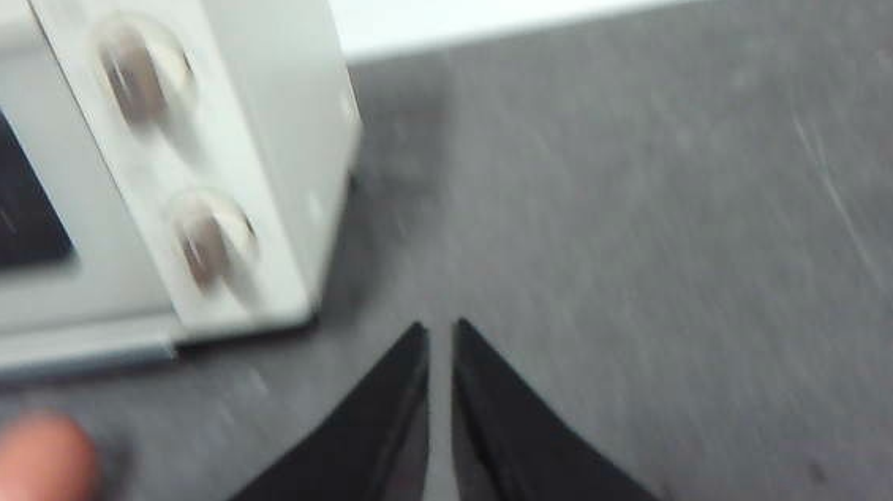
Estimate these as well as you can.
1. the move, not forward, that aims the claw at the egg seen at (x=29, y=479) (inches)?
The alignment correction needed for the egg seen at (x=29, y=479) in the gripper's frame is 6.2 in left and 5.5 in down.
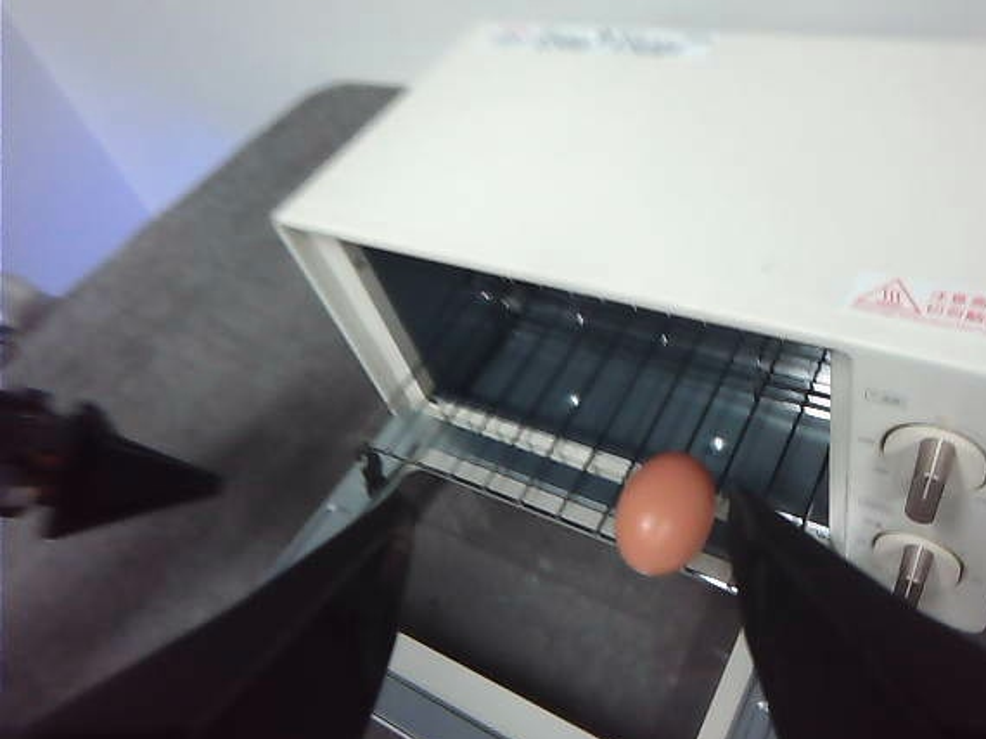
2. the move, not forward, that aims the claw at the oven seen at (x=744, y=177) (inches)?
The alignment correction needed for the oven in the gripper's frame is 3.1 in right and 0.4 in up.
